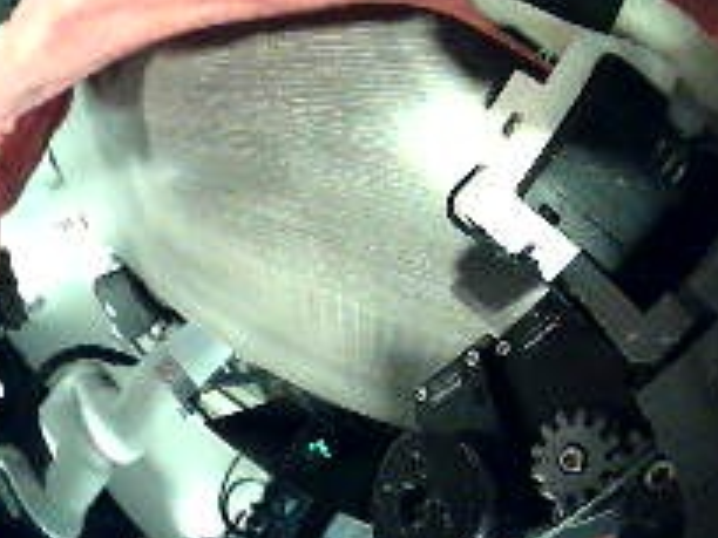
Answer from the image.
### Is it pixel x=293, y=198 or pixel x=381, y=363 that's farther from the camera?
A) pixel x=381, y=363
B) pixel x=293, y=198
A

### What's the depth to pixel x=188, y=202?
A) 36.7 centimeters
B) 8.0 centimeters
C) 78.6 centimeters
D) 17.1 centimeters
D

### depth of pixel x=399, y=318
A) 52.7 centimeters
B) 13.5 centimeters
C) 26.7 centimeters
B

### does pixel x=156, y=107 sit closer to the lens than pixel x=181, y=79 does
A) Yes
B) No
B

